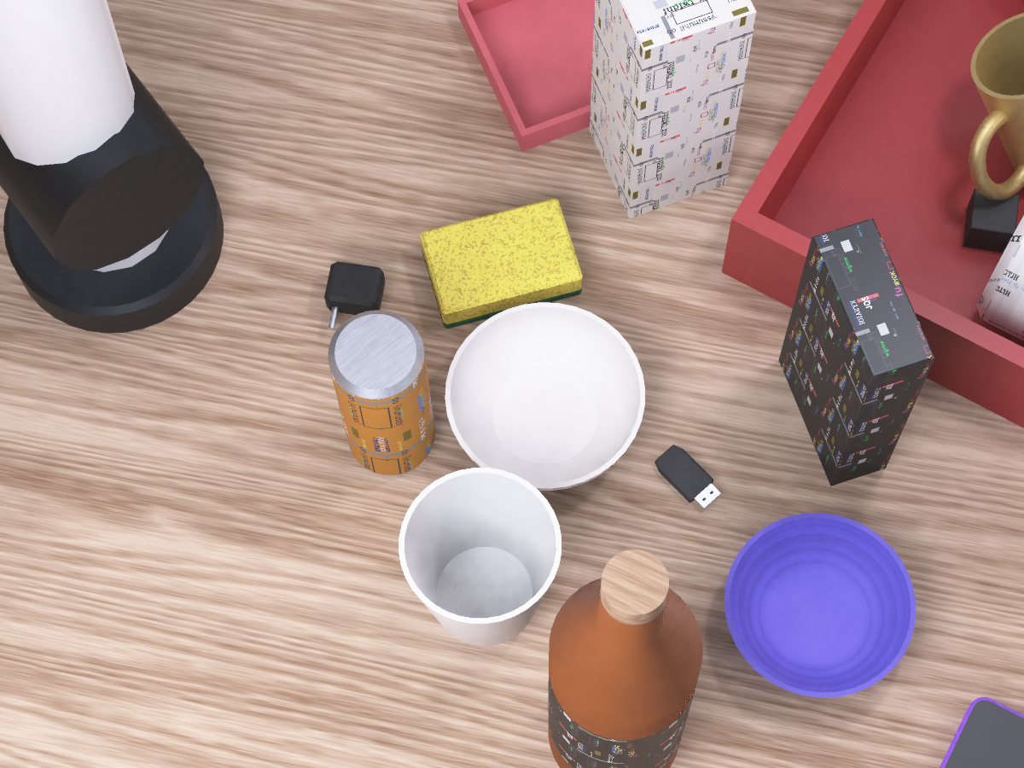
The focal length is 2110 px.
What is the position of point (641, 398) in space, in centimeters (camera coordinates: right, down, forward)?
(7.6, 0.9, 124.8)

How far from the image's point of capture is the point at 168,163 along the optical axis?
118.4cm

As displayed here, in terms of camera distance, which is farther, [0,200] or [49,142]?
[0,200]

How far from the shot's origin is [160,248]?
129.2 centimetres

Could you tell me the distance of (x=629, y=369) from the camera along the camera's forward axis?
1.27m

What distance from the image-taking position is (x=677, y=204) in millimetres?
1337

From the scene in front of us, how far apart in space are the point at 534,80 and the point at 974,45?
28.7 centimetres

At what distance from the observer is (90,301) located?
1.28m

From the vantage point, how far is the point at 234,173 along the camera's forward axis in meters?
1.35

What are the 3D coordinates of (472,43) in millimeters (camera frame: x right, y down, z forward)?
(-26, -222, 1380)

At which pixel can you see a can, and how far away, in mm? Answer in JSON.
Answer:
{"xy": [383, 392], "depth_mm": 1150}

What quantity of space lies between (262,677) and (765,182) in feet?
1.37

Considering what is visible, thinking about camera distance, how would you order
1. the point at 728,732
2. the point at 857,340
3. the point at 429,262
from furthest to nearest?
the point at 429,262 > the point at 728,732 > the point at 857,340

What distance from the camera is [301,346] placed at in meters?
1.30

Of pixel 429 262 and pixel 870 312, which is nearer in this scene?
pixel 870 312

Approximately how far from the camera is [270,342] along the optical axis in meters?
1.31

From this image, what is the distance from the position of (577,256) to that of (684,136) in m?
0.11

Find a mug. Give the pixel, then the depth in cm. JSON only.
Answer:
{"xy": [1005, 111], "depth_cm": 125.7}

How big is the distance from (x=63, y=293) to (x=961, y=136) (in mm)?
573
